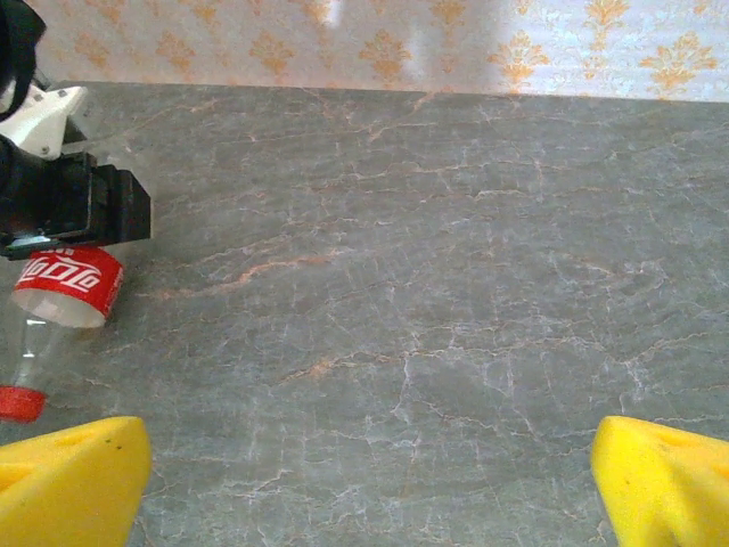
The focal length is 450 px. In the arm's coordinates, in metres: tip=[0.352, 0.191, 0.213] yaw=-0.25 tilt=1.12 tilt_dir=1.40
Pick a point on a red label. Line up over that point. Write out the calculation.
Red label: pixel (87, 274)
Spot straight below the gripper: (426, 546)
Offset right in the image: about -0.245 m
Offset up in the image: about 0.180 m
Image right, in the arm's axes = (cos(yaw), sin(yaw)) = (cos(-0.25), sin(-0.25)) = (0.969, -0.247)
Image up, in the arm's axes = (-sin(yaw), cos(yaw)) = (0.247, 0.969)
Move = offset right * image right + offset up * image up = -0.245 * (0.969, -0.247) + 0.180 * (0.247, 0.969) = (-0.193, 0.235) m
Goal = tip + move = (0.352, 0.191) + (-0.193, 0.235) = (0.159, 0.426) m
Length of the move = sqrt((-0.193)^2 + 0.235^2) = 0.304 m
Already lined up (within 0.02 m)? 0.304 >= 0.02, so no
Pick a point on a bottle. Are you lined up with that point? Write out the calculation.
Bottle: pixel (66, 287)
Spot straight below the gripper: (426, 546)
Offset right in the image: about -0.250 m
Offset up in the image: about 0.163 m
Image right, in the arm's axes = (cos(yaw), sin(yaw)) = (cos(-0.25), sin(-0.25)) = (0.969, -0.247)
Image up, in the arm's axes = (-sin(yaw), cos(yaw)) = (0.247, 0.969)
Move = offset right * image right + offset up * image up = -0.250 * (0.969, -0.247) + 0.163 * (0.247, 0.969) = (-0.202, 0.220) m
Goal = tip + move = (0.352, 0.191) + (-0.202, 0.220) = (0.150, 0.411) m
Length of the move = sqrt((-0.202)^2 + 0.220^2) = 0.299 m
Lined up (within 0.02 m)? 0.299 >= 0.02, so no
